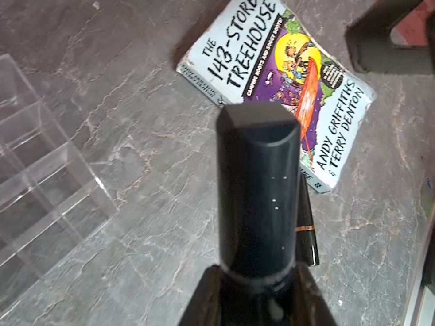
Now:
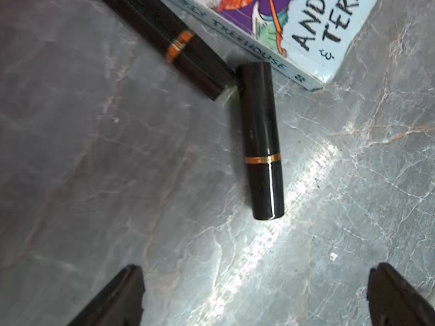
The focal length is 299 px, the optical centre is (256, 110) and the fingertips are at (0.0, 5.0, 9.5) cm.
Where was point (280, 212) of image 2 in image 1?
[317, 262]
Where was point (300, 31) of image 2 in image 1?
[320, 160]
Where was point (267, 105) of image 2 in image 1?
[307, 197]
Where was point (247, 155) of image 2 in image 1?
[298, 225]
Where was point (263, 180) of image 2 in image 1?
[308, 240]
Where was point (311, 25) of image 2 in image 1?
[324, 157]
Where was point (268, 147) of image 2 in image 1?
[309, 220]
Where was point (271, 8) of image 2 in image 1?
[307, 147]
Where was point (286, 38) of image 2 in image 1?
[314, 162]
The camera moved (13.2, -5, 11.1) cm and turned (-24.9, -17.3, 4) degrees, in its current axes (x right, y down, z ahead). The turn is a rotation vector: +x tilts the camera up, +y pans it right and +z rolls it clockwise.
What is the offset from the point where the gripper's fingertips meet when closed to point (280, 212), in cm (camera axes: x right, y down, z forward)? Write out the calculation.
Same point in image 1: (317, 262)
Lens distortion: small
With the camera's turn undone = (317, 262) rotated by (24.9, 17.3, -4) degrees = (415, 120)
Shift in x = 415 − 280 = 135 px
Pixels from centre = 415 − 256 = 159 px
Depth = (focal length × move right − pixels from centre × move ahead) / shift = (299 × 13.2 − 159 × 11.1) / 135 = (3946.8 − 1764.9) / 135 = 2181.9 / 135 = 16.2 cm
Right of the camera ≈ 1.3 cm
Down from the camera ≈ 5.2 cm
Offset = (right, down, depth) − fingertips = (1.3, 5.2, 16.2) − (0.0, 5.0, 9.5) = (1.3, 0.2, 6.7) cm
Would closing now pinch that exact spot? no
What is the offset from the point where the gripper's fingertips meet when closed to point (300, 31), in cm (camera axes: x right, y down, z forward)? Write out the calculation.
Same point in image 1: (320, 160)
Lens distortion: small
With the camera's turn undone = (320, 160) rotated by (24.9, 17.3, -4) degrees = (428, 16)
Shift in x = 428 − 300 = 128 px
Pixels from centre = 428 − 256 = 172 px
Depth = (focal length × move right − pixels from centre × move ahead) / shift = (299 × 13.2 − 172 × 11.1) / 128 = (3946.8 − 1909.2) / 128 = 2037.6 / 128 = 15.9 cm
Right of the camera ≈ 2.4 cm
Down from the camera ≈ -3.9 cm
Offset = (right, down, depth) − fingertips = (2.4, -3.9, 15.9) − (0.0, 5.0, 9.5) = (2.4, -8.9, 6.4) cm
Would closing now pinch that exact spot? no
